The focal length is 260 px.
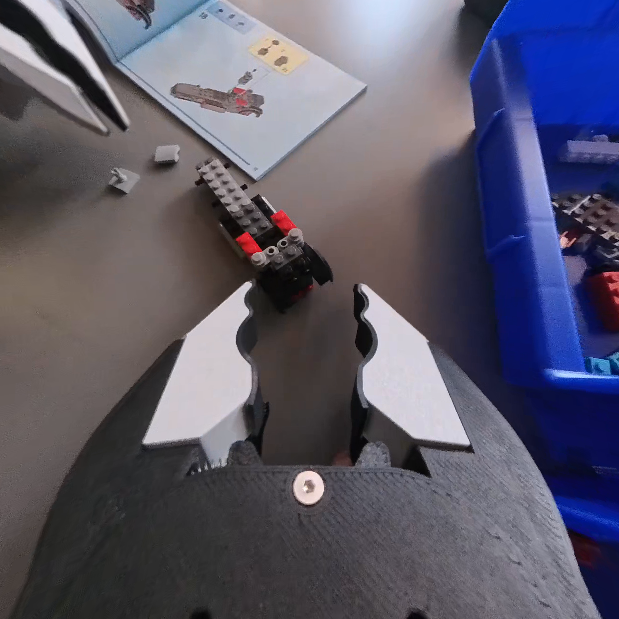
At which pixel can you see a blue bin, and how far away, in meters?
(522, 234), 0.116 meters

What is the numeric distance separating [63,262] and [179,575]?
0.730 feet

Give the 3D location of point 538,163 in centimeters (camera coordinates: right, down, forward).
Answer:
(10.9, -6.9, 12.3)

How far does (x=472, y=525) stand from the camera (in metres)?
0.05

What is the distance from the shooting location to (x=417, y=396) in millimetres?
74

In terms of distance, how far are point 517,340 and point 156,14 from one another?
1.240 ft

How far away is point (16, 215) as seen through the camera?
0.20m

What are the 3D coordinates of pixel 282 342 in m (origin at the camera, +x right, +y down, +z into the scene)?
(-0.016, 0.020, 0.158)

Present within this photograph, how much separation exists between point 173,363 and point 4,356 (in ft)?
0.57

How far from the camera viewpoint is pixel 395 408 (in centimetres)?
7.1

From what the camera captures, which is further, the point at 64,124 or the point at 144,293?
the point at 64,124

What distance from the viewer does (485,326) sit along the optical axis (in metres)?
0.15

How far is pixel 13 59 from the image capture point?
143 millimetres

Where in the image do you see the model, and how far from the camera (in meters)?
[248,221], 0.157 meters

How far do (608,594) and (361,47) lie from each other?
384 millimetres

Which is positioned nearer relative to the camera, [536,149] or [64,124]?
[536,149]

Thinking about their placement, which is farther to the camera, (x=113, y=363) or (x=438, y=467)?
(x=113, y=363)

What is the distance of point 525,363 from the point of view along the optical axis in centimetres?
10.7

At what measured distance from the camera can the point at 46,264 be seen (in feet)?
0.60
